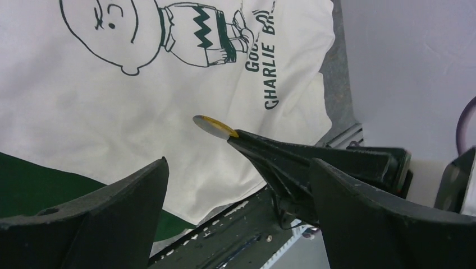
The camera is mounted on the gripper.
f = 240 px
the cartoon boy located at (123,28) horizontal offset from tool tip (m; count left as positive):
0.110
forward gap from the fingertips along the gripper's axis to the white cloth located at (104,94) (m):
0.084
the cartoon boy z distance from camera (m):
0.230
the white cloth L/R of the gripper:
left
